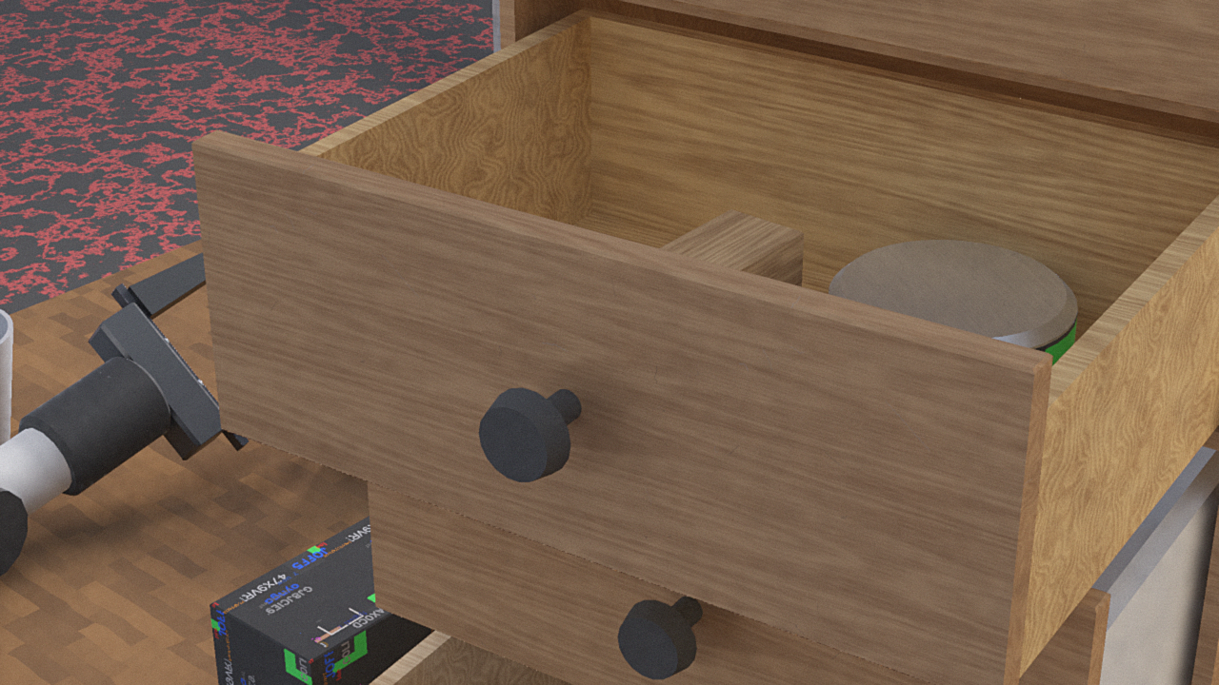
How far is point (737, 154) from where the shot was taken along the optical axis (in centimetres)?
82.1

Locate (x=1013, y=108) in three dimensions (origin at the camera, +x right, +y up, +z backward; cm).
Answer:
(14.2, 8.2, -74.8)

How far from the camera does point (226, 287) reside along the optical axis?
68.9 cm

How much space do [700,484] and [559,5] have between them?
0.949ft

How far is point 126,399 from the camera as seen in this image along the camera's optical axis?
4.267ft

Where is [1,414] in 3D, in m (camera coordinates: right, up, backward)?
(-0.395, -0.047, -1.381)

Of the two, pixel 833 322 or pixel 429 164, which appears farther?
pixel 429 164

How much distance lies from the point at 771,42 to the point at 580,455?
41.6cm

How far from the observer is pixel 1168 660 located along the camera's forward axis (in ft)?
2.452

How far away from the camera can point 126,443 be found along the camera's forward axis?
130.1 cm

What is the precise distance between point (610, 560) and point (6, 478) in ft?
2.318

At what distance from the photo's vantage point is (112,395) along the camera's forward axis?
1.298m

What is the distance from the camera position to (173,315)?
158.0cm

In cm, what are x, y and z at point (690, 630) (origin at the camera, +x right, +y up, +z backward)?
(2.7, -9.6, -71.1)

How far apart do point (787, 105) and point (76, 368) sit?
2.765ft

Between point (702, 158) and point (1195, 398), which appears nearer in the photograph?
point (1195, 398)

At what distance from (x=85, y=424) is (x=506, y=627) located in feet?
1.858

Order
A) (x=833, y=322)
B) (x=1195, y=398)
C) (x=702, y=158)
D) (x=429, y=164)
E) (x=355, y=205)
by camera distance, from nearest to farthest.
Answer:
(x=833, y=322), (x=355, y=205), (x=1195, y=398), (x=429, y=164), (x=702, y=158)

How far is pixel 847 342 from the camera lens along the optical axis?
0.562 meters

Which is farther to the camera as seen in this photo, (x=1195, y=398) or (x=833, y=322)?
(x=1195, y=398)

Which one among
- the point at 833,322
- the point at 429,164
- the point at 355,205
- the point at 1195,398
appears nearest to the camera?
the point at 833,322

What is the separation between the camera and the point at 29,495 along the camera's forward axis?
1261 mm

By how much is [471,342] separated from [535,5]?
22.7cm
